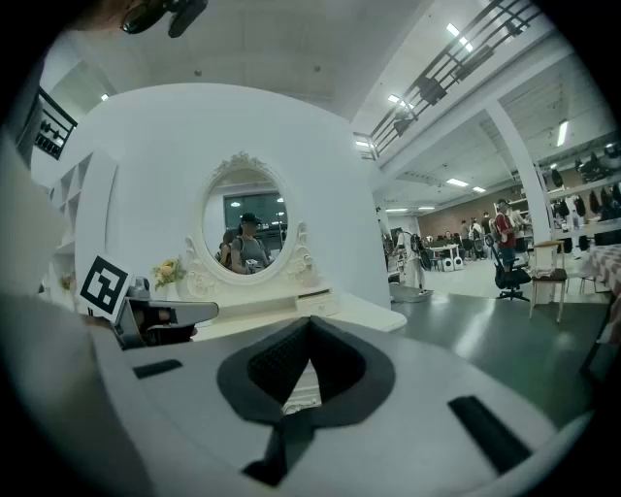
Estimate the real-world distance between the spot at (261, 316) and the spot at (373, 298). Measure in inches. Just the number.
25.7
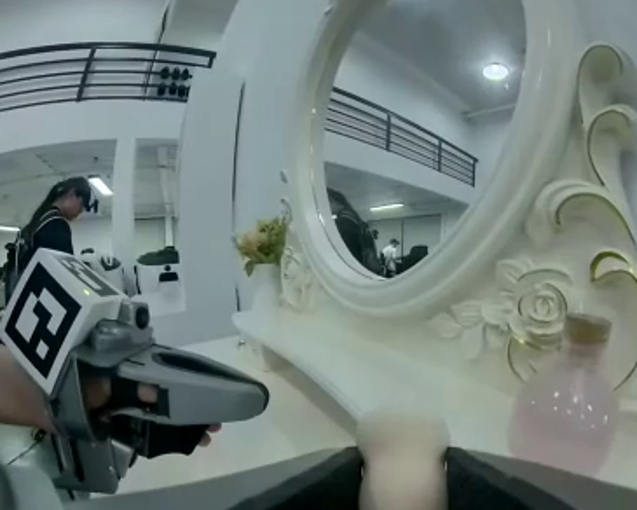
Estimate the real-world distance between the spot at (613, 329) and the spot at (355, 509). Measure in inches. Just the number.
8.3
